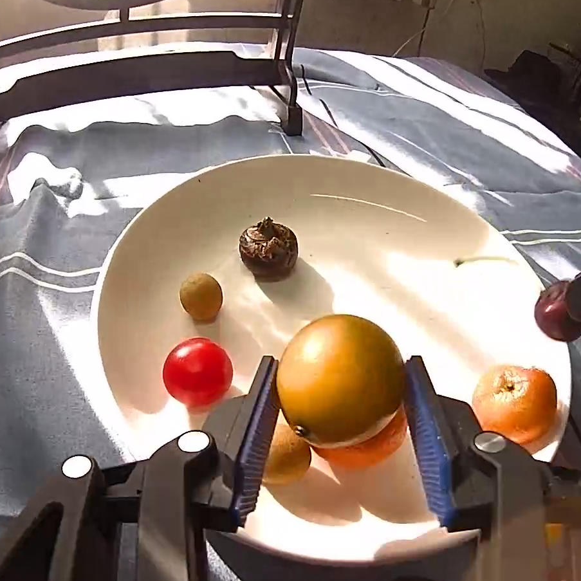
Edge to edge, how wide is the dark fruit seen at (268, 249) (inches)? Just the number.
1.3
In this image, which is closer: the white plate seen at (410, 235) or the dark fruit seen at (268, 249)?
dark fruit
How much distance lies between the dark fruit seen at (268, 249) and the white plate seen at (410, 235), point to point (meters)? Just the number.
0.109
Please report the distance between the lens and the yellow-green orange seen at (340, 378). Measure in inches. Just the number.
3.9
